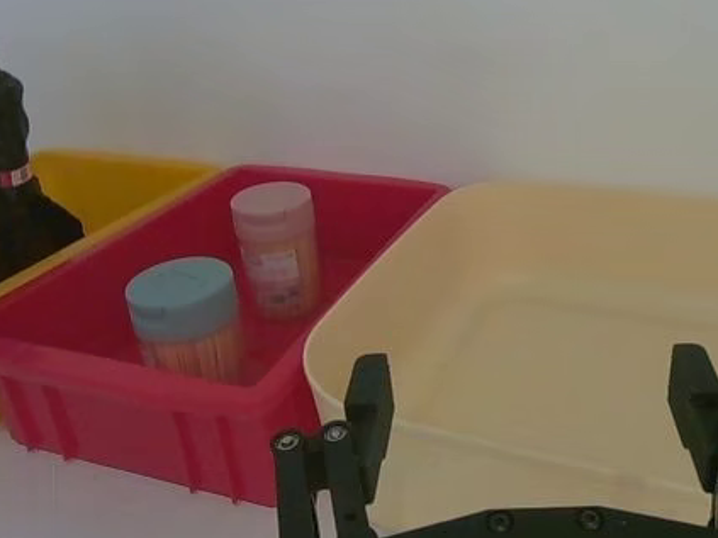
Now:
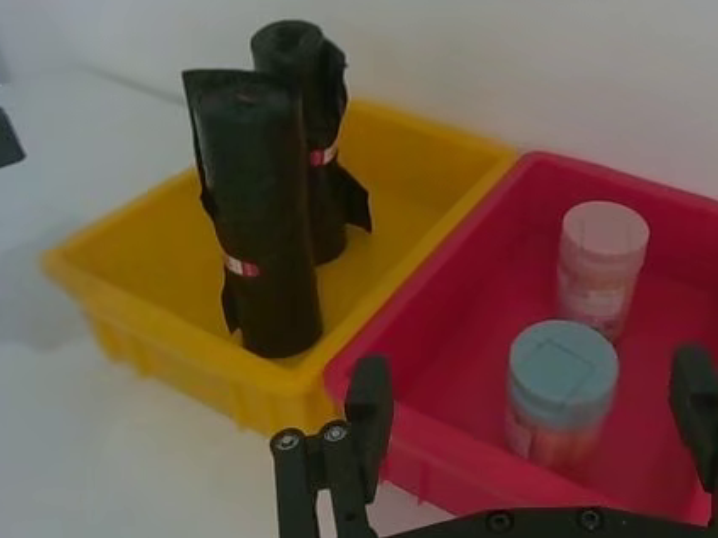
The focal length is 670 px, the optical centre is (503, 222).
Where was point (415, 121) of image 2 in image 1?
[133, 158]
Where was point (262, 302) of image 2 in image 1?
out of view
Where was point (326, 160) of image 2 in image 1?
[16, 183]
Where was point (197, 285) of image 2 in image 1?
out of view
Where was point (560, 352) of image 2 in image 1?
[178, 276]
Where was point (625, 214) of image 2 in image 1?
[290, 186]
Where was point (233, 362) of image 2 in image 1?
out of view
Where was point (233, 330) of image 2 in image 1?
out of view
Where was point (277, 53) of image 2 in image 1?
out of view
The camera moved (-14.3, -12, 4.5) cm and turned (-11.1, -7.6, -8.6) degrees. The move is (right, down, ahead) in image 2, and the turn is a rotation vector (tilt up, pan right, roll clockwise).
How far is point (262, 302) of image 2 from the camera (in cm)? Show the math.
In image 1: out of view, so can't triangulate
Depth by eye: about 36.8 cm
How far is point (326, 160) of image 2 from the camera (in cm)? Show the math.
In image 1: (16, 183)
Lens distortion: too large to triangulate
Depth by eye: about 42.2 cm
